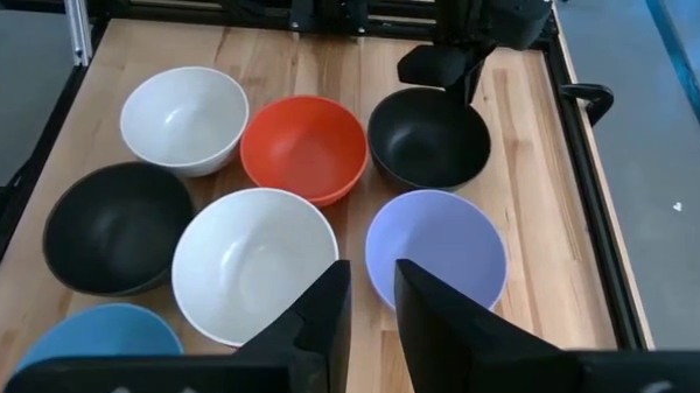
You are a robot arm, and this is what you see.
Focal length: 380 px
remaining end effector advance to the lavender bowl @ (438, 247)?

Around 30.9 centimetres.

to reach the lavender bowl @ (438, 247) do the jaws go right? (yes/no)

Yes.

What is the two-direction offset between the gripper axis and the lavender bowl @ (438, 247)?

10.3 centimetres right / 14.3 centimetres down.

